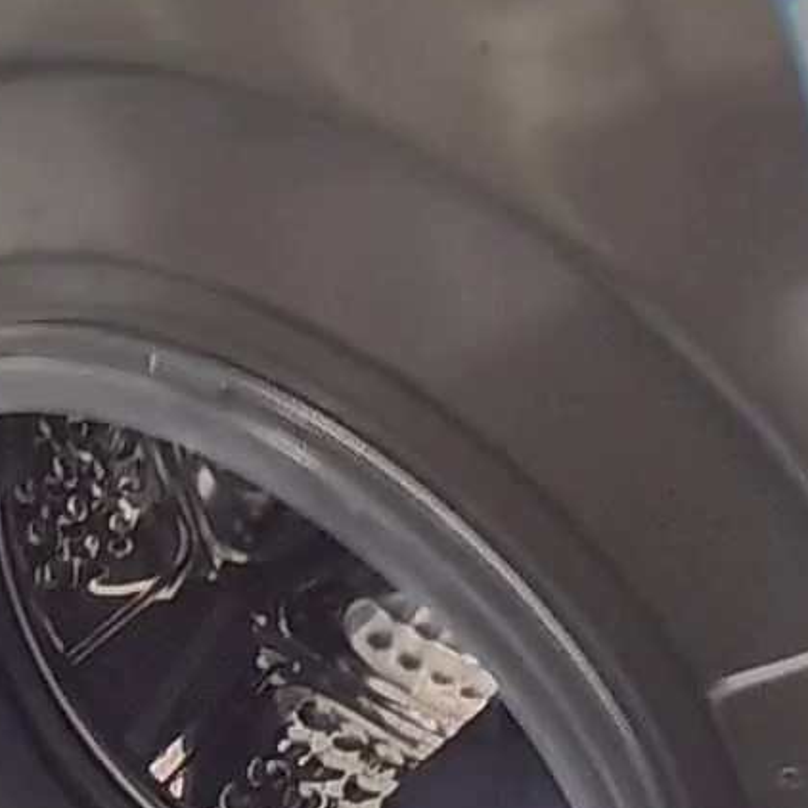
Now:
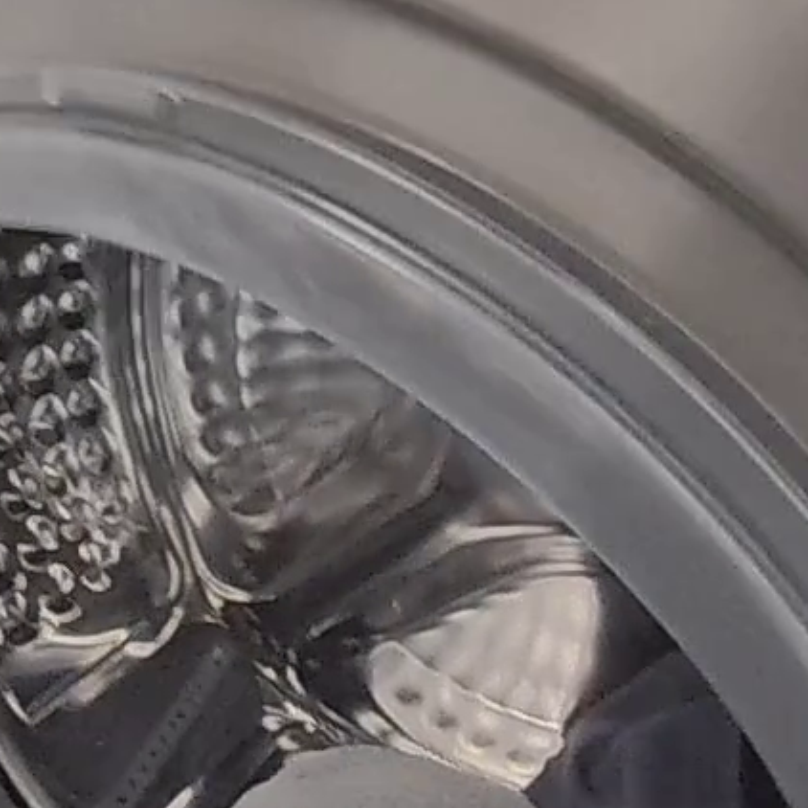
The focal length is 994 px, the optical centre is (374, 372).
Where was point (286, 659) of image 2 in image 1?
[278, 608]
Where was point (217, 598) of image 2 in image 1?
[220, 556]
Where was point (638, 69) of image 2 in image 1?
[452, 411]
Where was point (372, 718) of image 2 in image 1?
[350, 657]
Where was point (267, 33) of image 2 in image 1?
[260, 355]
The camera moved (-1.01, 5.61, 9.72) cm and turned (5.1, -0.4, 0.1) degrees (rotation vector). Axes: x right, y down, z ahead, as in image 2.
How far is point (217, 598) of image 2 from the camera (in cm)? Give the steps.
Same point in image 1: (220, 556)
Lens distortion: small
With the camera's turn undone = (220, 556) rotated by (-5.1, 0.4, -0.1) degrees = (224, 649)
Disparity in y = 649 − 598 = 51 px
Pixels from centre = 649 − 372 = 277 px
Depth = (focal length × move down − pixels from centre × move ahead) ÷ disparity = (994 × 5.61 − 277 × 9.72) ÷ 51 = (5576.34 − 2692.44) ÷ 51 = 2883.9 ÷ 51 = 56.5 cm
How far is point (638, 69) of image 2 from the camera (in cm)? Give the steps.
Same point in image 1: (452, 411)
Lens distortion: too large to triangulate
Depth ≈ 9.8 cm
